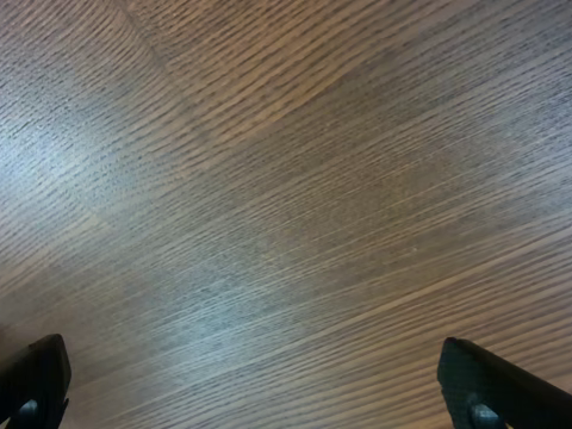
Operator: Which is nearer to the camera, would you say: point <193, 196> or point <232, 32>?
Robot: point <232, 32>
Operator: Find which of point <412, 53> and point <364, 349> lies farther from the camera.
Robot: point <364, 349>
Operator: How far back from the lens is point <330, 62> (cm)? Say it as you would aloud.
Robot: sixteen centimetres
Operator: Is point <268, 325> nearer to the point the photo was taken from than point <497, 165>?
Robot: no
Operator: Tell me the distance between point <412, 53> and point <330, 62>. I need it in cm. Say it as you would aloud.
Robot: three centimetres
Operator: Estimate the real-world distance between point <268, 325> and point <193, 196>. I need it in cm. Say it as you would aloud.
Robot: nine centimetres
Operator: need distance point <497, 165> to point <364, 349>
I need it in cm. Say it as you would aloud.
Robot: thirteen centimetres
